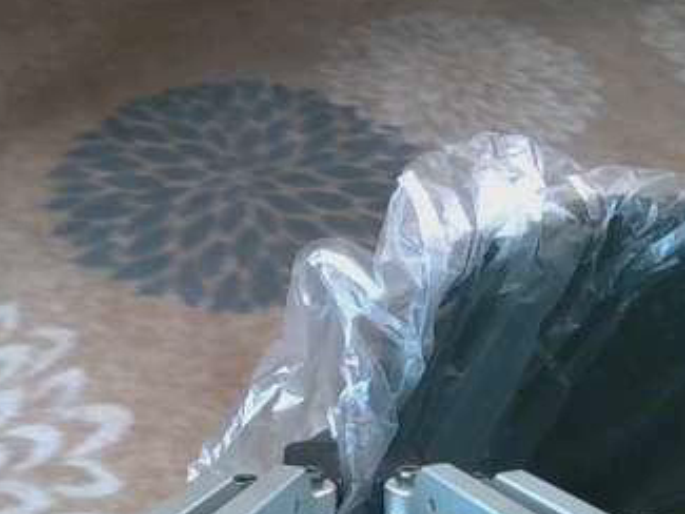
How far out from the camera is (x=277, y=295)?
0.72 m

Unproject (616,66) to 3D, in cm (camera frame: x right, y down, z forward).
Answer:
(34.6, -24.1, 107.1)

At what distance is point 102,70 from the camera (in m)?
0.98

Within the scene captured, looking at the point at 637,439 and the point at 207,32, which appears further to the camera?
the point at 207,32

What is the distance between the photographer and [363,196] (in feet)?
2.73

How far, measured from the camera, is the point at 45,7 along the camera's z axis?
1.09 meters

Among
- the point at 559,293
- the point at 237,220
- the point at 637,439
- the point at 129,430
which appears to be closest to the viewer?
the point at 559,293

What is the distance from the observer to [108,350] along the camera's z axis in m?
0.66

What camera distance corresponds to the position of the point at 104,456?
588mm

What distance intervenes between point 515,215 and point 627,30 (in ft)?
3.39

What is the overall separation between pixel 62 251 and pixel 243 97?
31.1 centimetres

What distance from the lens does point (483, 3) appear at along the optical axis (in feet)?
3.89

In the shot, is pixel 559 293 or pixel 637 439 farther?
pixel 637 439

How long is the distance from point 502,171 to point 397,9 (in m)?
0.97

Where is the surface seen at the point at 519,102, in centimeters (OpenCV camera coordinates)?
(20.7, -18.1, 98.9)

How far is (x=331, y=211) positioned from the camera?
81.3 cm

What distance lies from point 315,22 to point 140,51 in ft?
0.78

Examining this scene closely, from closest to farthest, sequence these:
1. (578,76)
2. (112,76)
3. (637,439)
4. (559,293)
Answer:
(559,293) → (637,439) → (112,76) → (578,76)

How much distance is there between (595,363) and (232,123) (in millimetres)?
711

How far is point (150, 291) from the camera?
0.71 metres

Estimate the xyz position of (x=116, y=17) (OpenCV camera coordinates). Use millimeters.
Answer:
(-296, -314, 1083)

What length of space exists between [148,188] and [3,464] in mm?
327

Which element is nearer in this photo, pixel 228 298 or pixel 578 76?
pixel 228 298
